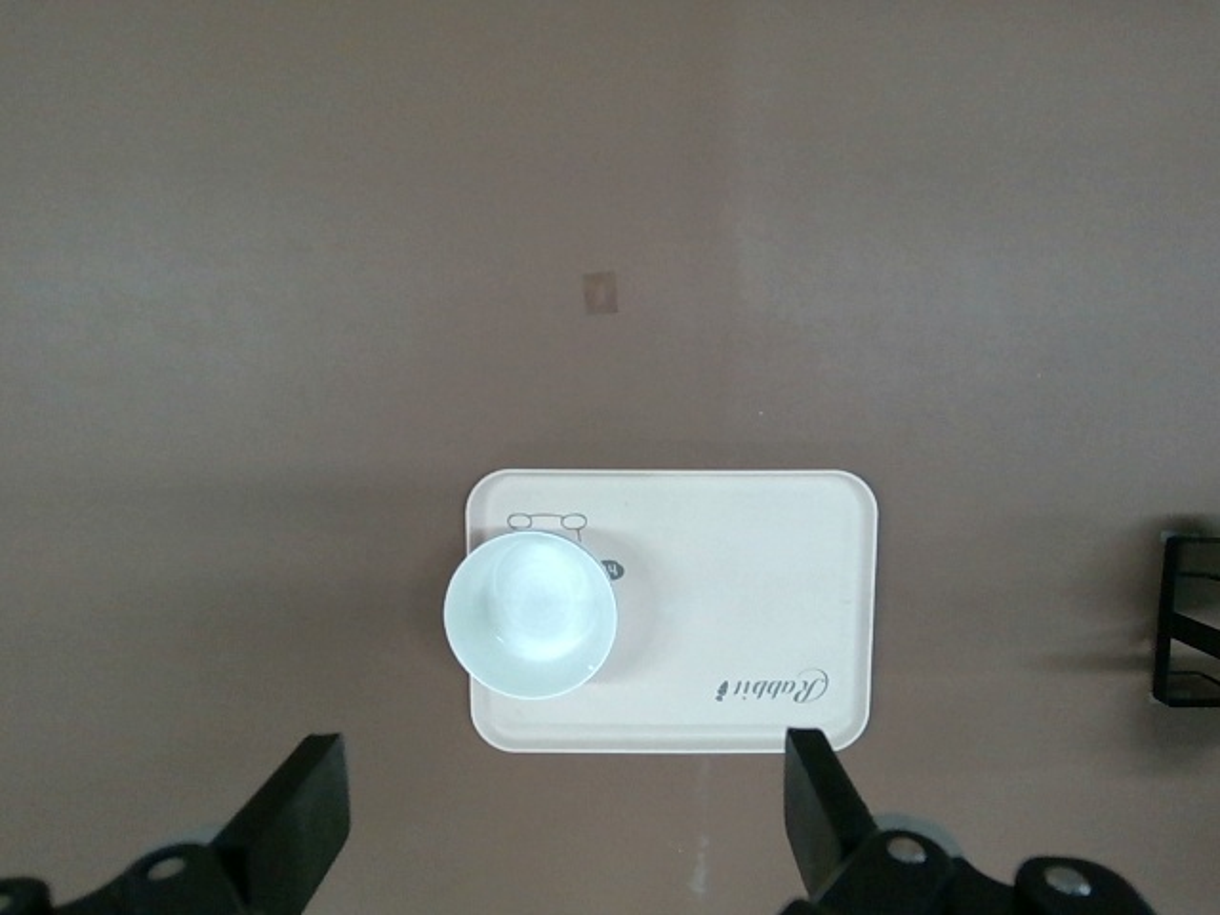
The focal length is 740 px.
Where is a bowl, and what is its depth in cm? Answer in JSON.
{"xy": [530, 614], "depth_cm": 55.0}
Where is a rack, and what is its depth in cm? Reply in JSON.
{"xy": [1192, 620], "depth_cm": 53.2}
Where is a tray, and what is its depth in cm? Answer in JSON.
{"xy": [742, 572], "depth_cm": 56.0}
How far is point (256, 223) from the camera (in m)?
0.538
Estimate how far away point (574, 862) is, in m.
0.589
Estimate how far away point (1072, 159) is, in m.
0.526
